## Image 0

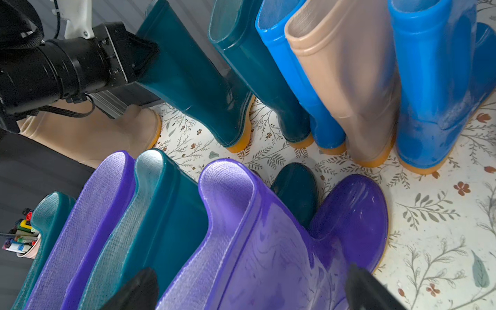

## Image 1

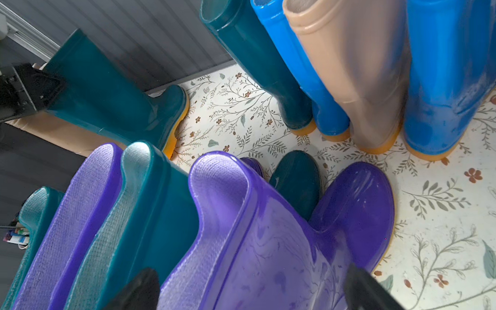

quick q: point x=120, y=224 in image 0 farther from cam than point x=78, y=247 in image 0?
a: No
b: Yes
a
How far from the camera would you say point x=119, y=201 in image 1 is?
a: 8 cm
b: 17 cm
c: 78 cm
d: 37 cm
b
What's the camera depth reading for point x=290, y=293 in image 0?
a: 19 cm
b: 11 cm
a
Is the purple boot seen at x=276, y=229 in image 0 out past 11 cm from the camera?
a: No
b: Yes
b
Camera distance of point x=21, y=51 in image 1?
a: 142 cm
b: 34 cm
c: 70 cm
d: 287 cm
c
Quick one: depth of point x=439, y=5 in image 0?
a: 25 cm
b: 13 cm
b
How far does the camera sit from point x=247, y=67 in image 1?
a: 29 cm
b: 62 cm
a
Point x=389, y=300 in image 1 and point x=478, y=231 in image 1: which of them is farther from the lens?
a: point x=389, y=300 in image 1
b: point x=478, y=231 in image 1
b
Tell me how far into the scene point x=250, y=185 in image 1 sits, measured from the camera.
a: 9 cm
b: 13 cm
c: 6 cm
b
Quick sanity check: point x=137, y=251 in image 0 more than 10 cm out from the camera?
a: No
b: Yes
b
